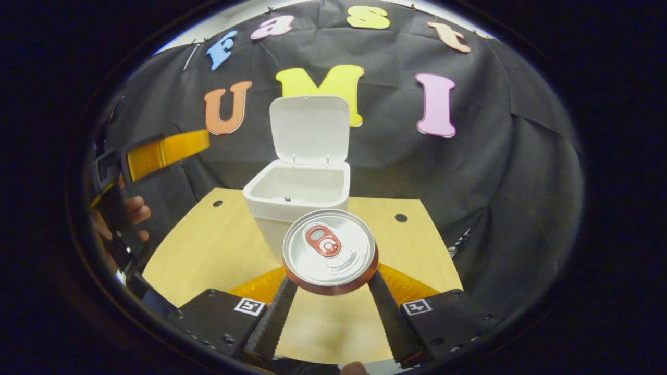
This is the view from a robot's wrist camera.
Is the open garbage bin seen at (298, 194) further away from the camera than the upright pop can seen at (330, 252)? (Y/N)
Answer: Y
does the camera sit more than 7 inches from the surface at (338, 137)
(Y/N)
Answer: Y
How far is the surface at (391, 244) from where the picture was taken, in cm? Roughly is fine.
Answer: 51
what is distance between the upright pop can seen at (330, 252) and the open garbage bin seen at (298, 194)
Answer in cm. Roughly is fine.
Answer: 38
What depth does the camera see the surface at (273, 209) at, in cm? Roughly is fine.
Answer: 27
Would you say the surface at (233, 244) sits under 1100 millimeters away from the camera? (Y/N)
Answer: Y
